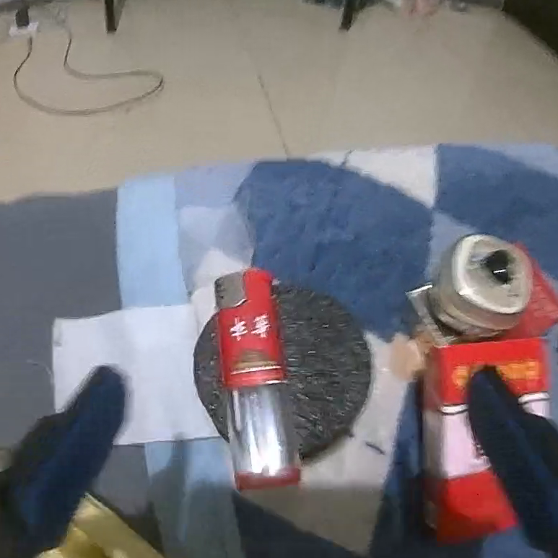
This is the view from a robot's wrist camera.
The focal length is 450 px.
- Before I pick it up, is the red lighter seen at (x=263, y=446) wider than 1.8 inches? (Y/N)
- N.
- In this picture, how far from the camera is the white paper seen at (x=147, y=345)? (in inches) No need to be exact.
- 8 inches.
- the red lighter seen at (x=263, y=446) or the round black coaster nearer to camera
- The red lighter.
